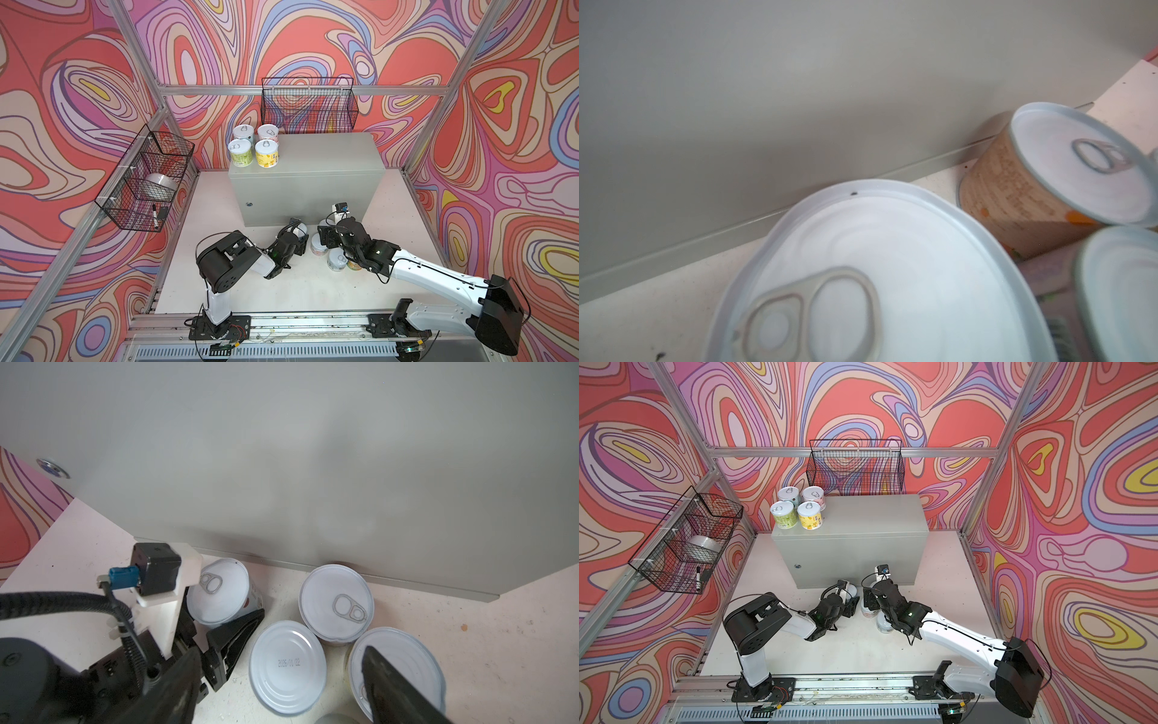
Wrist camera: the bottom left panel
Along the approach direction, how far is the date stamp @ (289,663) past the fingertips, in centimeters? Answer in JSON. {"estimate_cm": 6.3}
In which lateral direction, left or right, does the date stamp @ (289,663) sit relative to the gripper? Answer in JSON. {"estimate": "right"}
